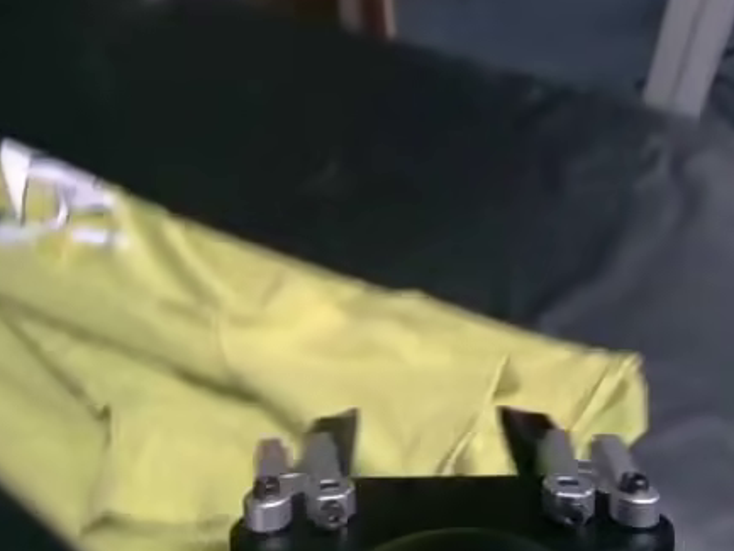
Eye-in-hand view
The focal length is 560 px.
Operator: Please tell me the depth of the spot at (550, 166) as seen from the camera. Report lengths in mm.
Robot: 440 millimeters.
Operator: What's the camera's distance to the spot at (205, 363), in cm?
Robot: 30.4 centimeters.
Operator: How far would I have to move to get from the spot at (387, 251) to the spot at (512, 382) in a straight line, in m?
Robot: 0.134 meters.
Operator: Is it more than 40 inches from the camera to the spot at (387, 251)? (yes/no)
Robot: No.
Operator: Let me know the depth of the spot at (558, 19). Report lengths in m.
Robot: 2.719 meters.
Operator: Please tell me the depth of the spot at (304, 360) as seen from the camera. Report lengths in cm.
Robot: 30.1 centimeters.
